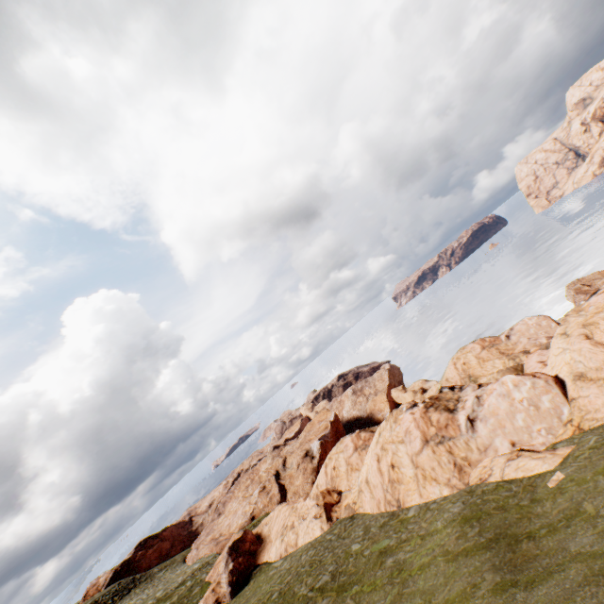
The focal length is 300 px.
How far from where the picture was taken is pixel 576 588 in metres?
7.32

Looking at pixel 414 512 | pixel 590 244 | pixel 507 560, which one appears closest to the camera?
pixel 507 560

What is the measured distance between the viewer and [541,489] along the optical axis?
15297 mm

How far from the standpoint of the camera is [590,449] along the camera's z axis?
15.6 m

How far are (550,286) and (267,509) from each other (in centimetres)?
7807

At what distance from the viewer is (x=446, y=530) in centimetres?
1633

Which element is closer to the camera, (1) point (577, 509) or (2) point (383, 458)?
(1) point (577, 509)

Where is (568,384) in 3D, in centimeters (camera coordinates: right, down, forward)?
(1821, 564, 2062)

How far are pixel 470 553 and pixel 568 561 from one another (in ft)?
16.8

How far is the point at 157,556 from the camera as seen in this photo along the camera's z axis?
65.7m

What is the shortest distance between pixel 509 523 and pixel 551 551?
149 inches

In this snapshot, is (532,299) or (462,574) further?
(532,299)

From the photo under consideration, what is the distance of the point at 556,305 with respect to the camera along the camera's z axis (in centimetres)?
6175

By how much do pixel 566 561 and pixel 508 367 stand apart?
32900 mm

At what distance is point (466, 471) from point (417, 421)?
4821 millimetres

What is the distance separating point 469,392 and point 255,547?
3178 centimetres

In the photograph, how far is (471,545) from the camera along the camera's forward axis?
13.7m

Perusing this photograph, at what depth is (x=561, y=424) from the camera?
1980 centimetres

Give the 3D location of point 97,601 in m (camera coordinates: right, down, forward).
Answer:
(-33.81, 49.58, 49.97)

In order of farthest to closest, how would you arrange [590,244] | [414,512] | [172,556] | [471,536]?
[590,244]
[172,556]
[414,512]
[471,536]

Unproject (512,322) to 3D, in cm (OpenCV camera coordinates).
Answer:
(4880, 469, 6988)

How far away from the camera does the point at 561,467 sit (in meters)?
16.0

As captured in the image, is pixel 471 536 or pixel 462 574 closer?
pixel 462 574
